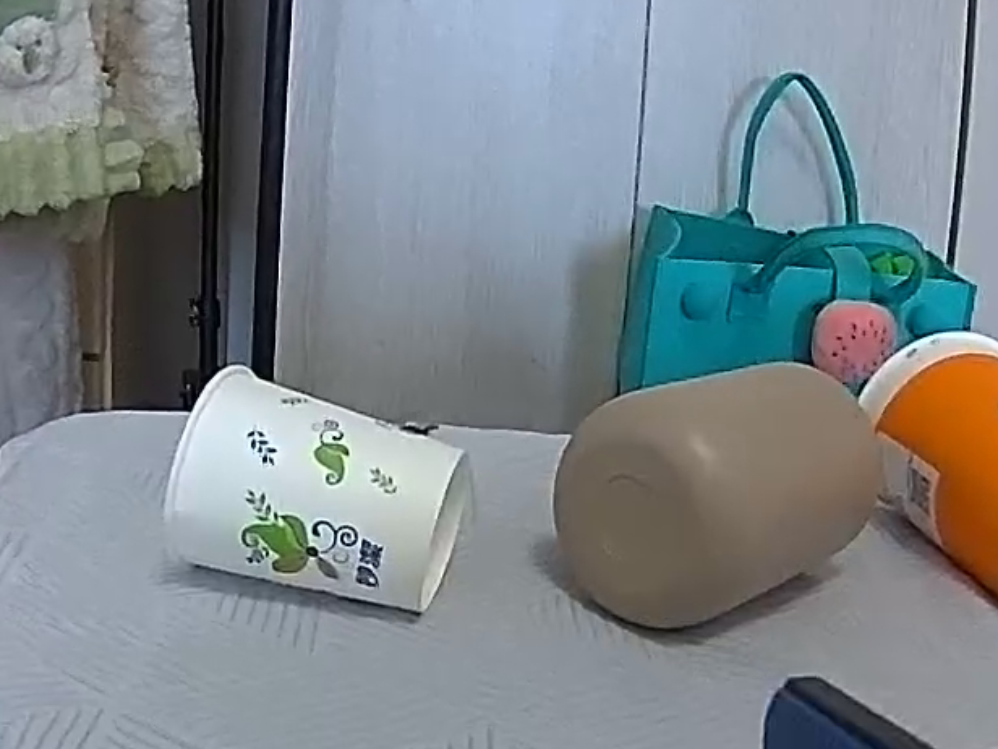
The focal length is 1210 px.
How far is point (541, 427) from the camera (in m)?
1.160
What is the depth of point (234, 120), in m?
1.289
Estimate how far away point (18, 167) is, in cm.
77.7
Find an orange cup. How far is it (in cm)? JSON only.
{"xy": [984, 461], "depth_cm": 39.5}
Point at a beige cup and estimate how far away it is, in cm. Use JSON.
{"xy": [705, 490], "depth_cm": 34.1}
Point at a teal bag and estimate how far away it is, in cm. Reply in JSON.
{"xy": [723, 292], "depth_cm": 93.2}
